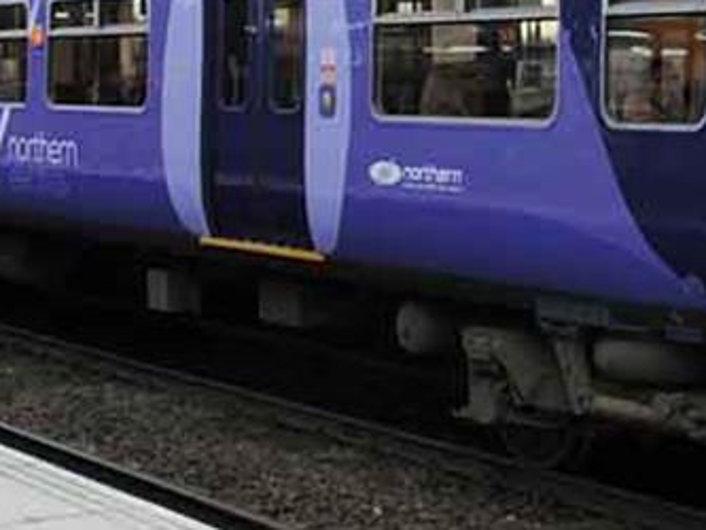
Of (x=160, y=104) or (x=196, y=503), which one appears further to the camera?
(x=160, y=104)

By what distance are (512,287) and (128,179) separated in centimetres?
362

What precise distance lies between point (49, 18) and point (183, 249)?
6.96 ft

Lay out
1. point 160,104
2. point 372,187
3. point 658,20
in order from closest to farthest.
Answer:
1. point 658,20
2. point 372,187
3. point 160,104

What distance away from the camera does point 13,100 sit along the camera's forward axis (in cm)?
1206

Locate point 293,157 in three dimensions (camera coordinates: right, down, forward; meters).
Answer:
(-0.33, -0.59, 9.44)

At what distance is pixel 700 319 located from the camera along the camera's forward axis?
23.2 feet

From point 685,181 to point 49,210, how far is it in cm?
581

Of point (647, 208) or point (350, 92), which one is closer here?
point (647, 208)

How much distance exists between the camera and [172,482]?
8.46m

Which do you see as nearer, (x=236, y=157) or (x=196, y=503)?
(x=196, y=503)

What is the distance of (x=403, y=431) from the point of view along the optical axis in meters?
9.76

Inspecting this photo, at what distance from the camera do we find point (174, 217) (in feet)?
34.4

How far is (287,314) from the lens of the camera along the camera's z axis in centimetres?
1030

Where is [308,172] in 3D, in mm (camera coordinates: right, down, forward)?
(-242, -503, 9289)

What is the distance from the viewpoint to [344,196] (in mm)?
9034

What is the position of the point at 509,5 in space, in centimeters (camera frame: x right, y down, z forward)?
(73, -121, 792)

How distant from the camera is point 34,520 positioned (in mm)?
6912

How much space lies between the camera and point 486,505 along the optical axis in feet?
26.9

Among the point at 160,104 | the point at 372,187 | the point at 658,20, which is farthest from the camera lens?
the point at 160,104

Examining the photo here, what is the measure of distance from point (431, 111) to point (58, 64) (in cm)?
397

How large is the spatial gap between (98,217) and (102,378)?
44.9 inches

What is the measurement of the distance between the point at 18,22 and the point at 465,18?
4815 millimetres
